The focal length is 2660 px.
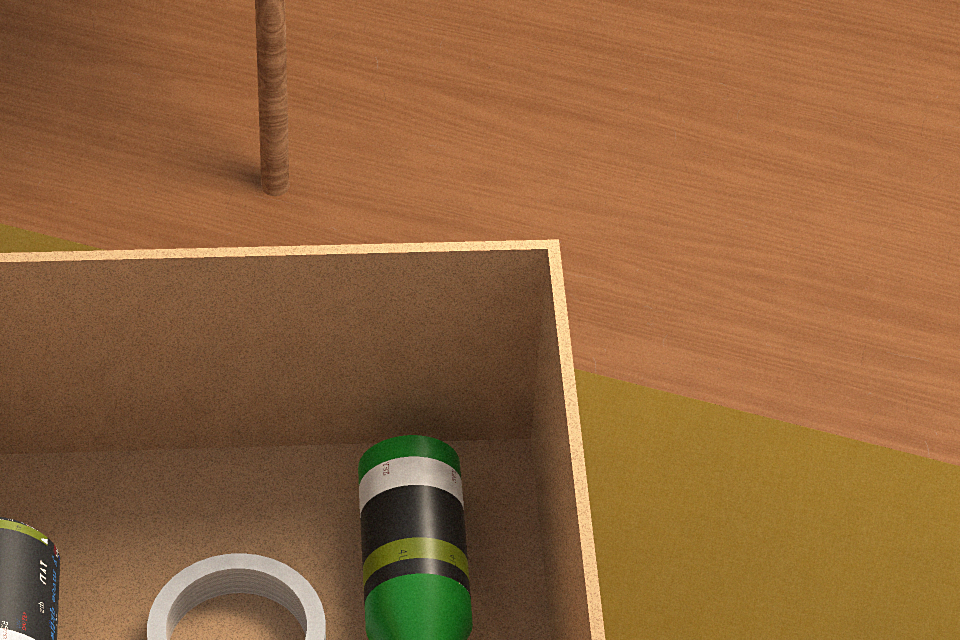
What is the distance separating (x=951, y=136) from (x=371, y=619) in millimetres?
1470

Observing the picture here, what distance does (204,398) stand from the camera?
1.501m

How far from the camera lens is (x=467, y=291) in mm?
1446

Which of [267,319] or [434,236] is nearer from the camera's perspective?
[267,319]

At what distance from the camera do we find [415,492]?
1.451m

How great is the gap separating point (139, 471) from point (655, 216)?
1200mm

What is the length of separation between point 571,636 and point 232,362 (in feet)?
0.857

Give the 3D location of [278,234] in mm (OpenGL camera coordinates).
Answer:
(-198, 84, -2614)

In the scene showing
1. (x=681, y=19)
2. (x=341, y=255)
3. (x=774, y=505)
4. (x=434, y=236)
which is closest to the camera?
(x=341, y=255)

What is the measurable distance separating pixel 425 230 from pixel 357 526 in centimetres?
113.9

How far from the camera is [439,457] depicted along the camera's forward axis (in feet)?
4.833

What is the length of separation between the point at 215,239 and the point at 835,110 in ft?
2.167

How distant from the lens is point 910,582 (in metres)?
1.502

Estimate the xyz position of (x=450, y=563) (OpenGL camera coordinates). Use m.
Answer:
(-0.016, -0.131, -1.429)

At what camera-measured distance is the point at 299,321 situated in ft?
4.775

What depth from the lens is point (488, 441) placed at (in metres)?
1.548

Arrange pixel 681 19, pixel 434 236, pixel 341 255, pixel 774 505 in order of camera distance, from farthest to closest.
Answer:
pixel 681 19, pixel 434 236, pixel 774 505, pixel 341 255

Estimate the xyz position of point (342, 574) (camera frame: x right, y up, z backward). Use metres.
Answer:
(-0.077, -0.142, -1.484)

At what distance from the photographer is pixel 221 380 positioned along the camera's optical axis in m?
1.490

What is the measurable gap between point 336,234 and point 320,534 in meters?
1.136

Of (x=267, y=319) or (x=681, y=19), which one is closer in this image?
(x=267, y=319)

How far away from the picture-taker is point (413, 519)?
4.722 ft

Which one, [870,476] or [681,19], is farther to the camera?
[681,19]
